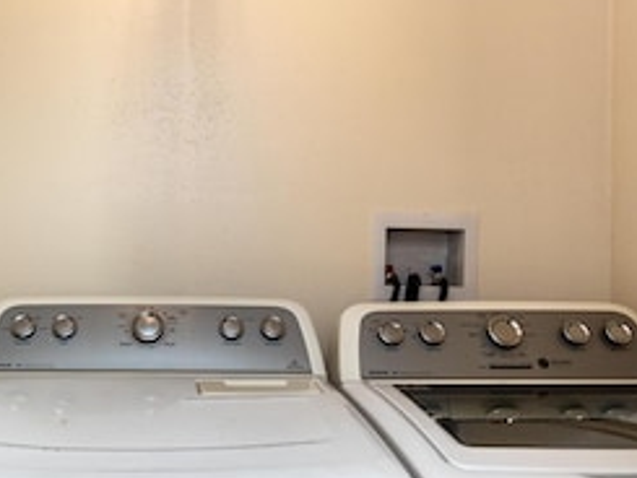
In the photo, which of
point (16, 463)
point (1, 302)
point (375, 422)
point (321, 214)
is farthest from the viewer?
point (321, 214)

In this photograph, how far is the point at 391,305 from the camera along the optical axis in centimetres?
167

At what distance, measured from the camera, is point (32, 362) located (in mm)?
1444

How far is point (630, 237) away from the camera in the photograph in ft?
6.35

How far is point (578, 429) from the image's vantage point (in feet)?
4.46

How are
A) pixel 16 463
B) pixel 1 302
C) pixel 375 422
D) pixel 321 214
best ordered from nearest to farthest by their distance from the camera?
pixel 16 463 < pixel 375 422 < pixel 1 302 < pixel 321 214

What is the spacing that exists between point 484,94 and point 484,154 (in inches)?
5.9

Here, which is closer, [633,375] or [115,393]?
[115,393]

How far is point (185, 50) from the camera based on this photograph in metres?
1.76

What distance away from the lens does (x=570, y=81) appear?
6.48 ft

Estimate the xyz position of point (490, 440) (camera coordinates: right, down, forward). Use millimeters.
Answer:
(252, 317, 1227)

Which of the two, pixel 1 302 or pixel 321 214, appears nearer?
pixel 1 302

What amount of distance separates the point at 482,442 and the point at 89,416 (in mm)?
625

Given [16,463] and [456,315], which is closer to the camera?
[16,463]

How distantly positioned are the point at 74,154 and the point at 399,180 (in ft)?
2.72

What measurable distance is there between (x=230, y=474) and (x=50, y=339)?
2.36 ft

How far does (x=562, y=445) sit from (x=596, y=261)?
0.89 meters

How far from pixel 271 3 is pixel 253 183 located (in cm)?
46

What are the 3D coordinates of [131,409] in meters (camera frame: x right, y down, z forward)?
(-0.33, 0.30, 1.20)

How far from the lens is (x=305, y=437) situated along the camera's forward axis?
1.11 m

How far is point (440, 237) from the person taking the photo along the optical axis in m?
1.96

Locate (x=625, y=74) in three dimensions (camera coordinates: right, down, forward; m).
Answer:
(0.71, -0.41, 1.94)

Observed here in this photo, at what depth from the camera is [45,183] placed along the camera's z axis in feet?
5.54
